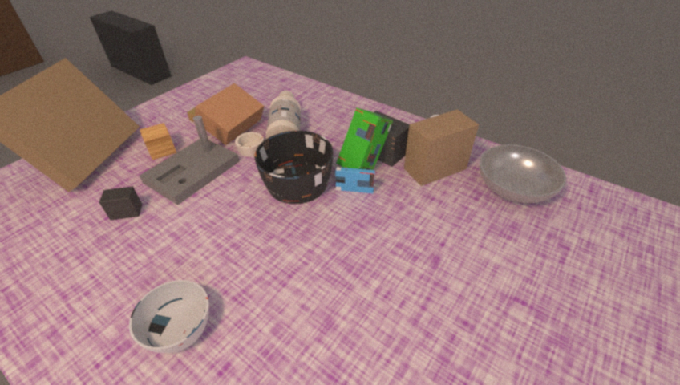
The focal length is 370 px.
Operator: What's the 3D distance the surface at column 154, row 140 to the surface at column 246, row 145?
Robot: About 15 cm.
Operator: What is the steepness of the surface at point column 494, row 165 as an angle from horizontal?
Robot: About 42 deg.
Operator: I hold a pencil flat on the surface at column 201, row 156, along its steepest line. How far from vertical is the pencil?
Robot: About 90 deg.
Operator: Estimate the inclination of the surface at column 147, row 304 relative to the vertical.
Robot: About 15 deg.
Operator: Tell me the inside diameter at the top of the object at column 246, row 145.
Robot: About 4 cm.
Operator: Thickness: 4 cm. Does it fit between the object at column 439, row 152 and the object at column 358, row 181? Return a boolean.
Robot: True
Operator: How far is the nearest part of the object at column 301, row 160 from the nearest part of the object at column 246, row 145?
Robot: About 5 cm.
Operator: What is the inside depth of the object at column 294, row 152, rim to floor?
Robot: About 5 cm.
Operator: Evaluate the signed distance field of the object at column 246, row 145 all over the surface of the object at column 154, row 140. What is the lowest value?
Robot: About 10 cm.
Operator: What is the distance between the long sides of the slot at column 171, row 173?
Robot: About 2 cm.
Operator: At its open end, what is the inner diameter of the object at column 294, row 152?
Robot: About 11 cm.
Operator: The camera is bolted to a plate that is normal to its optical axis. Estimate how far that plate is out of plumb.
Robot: About 43 deg.
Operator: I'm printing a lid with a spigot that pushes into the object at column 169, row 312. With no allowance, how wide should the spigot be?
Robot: About 8 cm.
